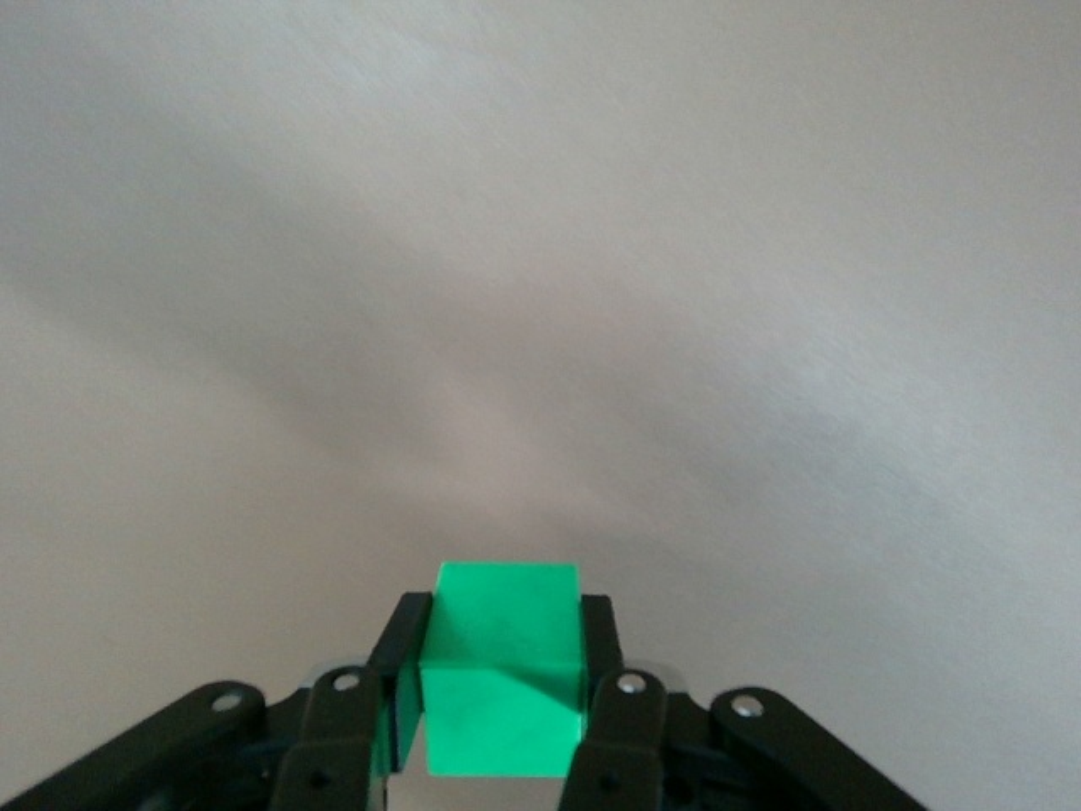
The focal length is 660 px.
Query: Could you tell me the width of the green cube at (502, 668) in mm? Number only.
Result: 33
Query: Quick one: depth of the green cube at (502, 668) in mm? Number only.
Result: 129
